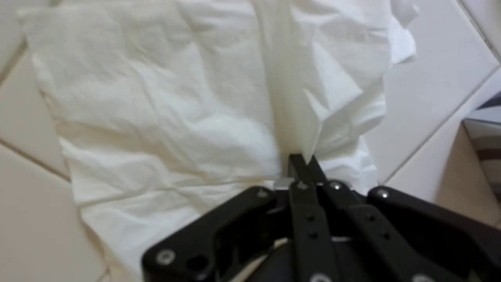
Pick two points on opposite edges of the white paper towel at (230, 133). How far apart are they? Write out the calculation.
Real size ≈ 17.3 cm
Endpoints: (61, 146), (377, 123)
Apparent size = √((377 - 61)² + (146 - 123)²) = 317 px
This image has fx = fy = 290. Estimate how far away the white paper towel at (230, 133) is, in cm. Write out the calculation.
Depth = focal length · real size / apparent size = 290 · 17.3 / 317 = 15.8 cm
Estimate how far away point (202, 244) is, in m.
0.091
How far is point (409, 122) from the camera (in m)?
0.192
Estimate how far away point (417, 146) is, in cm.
19.9
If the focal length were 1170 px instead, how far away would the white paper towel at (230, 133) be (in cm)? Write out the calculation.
Depth = focal length · real size / apparent size = 1170 · 17.3 / 317 = 63.9 cm
